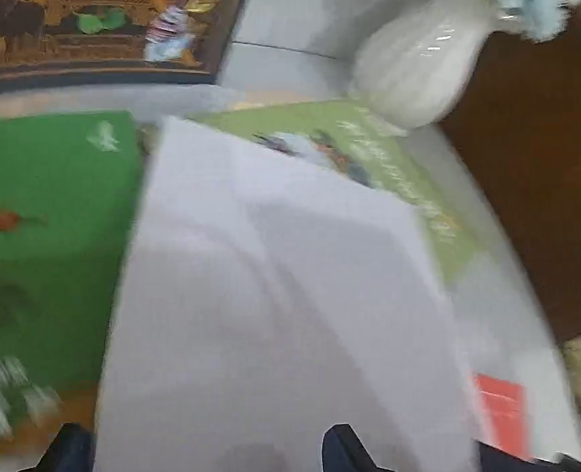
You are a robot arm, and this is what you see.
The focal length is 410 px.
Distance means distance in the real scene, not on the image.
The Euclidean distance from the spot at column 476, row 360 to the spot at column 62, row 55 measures 28.5 cm.
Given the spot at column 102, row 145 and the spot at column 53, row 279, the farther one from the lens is the spot at column 102, row 145.
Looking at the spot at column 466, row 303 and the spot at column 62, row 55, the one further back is the spot at column 466, row 303.
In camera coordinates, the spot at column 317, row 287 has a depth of 16.1 cm.
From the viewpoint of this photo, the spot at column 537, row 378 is 25.1 cm away.
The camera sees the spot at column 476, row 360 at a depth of 21.1 cm.
